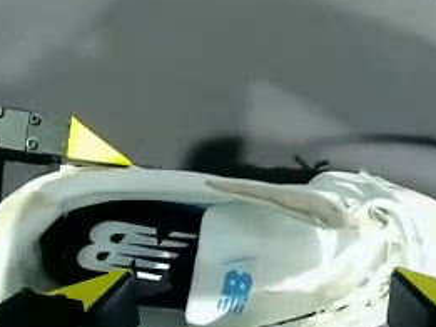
Range to point (x=92, y=69), in metres?
Answer:
0.214 meters
Does the insole at pixel (x=124, y=249) lie beyond 0.08 meters of the camera? Answer yes or no.
Answer:
Yes
please estimate depth for point (x=272, y=210)
Use metres.
Answer:
0.142 meters
Work out how far point (x=229, y=99) is from the camera's viewpoint. Use metres.
Answer:
0.232 meters
